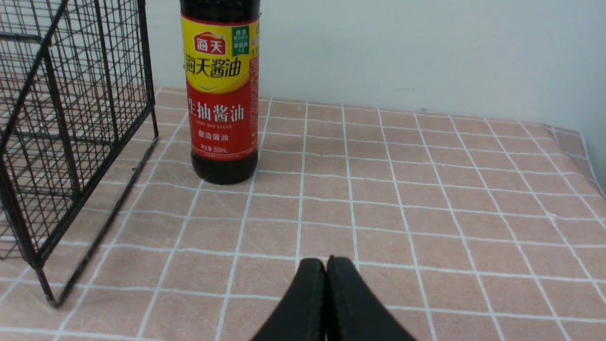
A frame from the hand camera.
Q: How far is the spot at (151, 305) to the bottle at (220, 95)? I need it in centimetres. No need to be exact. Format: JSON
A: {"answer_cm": 17}
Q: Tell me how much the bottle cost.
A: I can't tell the bottle's price from this photo.
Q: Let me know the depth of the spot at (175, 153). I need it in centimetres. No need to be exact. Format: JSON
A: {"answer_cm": 46}
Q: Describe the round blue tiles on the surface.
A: The tiles aren't round or blue; they are rectangular and brownish-pink with pale lines between them.
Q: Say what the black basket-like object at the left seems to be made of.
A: It seems to be made of black metal wire.
